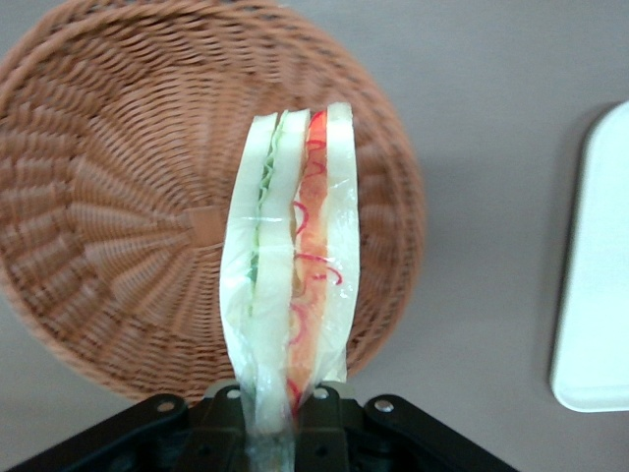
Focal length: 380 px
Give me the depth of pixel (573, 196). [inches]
11.3 in.
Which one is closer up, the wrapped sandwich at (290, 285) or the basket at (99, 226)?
The wrapped sandwich.
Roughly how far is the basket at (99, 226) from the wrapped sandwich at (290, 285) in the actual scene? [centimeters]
22.3 cm.
